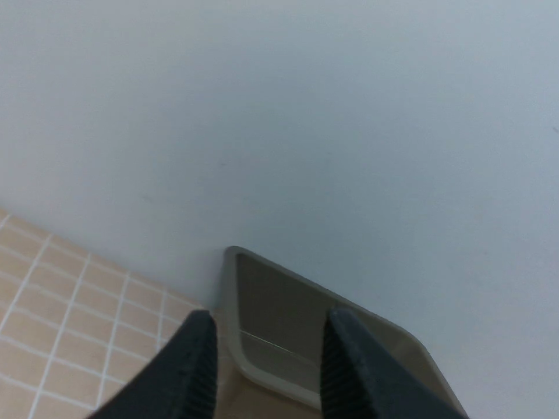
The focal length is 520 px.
The point at [166, 349] nearer to the lens than the point at [10, 105]? (Y/N)
Y
The point at [417, 346] nearer to the lens than the point at [364, 74]? (Y/N)
N
How far is the point at [433, 50] from where the picture was taken (cm)?
56.8 centimetres
need distance the point at [318, 180] to the point at [182, 208]
Give it in cm.
16.2 centimetres
Along the viewing direction, how far away is the point at [318, 180] (cm)?
61.5 centimetres
Quick one: depth of the point at [182, 208] (cm)?
60.7 centimetres
